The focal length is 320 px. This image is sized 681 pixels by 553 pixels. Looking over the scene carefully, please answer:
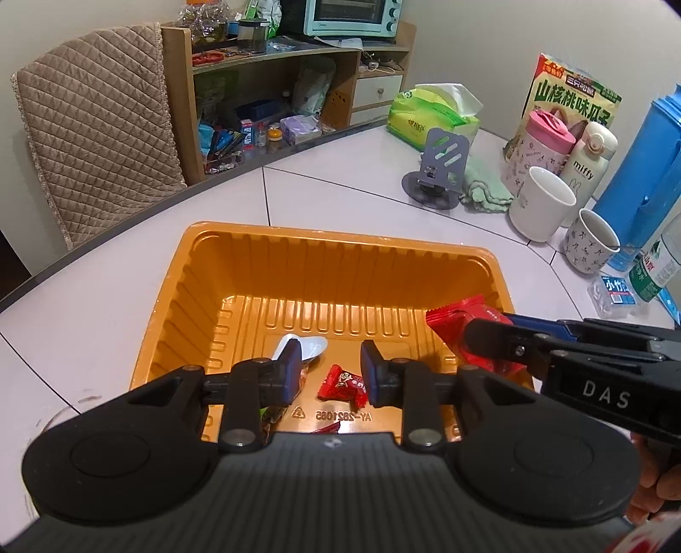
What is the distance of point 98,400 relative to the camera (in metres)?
0.199

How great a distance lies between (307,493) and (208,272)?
23.5 centimetres

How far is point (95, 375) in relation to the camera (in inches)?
8.33

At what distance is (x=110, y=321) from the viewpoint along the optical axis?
247 mm

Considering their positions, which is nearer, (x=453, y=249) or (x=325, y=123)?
(x=453, y=249)

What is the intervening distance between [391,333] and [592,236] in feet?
1.046

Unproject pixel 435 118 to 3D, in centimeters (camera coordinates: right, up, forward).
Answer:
(16.5, 24.3, 45.1)

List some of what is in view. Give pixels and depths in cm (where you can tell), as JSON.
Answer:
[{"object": "red snack packet", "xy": [457, 323], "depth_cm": 18.1}, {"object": "white wrapper", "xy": [306, 346]}, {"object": "orange tray", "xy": [178, 272], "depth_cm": 21.6}, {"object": "small red candy", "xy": [342, 383], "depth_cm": 22.7}]

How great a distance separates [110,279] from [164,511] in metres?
0.319

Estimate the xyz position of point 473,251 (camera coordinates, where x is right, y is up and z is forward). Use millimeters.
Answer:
(126, 15, 263)

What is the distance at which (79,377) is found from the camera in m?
0.206

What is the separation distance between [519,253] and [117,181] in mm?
985

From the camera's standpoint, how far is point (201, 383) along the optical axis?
3.45 inches

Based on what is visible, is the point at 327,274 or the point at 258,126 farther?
the point at 258,126

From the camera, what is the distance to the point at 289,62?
1090 mm

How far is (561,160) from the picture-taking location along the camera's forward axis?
1.266 ft

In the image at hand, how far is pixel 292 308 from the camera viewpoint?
28.4 cm

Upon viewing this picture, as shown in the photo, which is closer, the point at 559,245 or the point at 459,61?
the point at 559,245
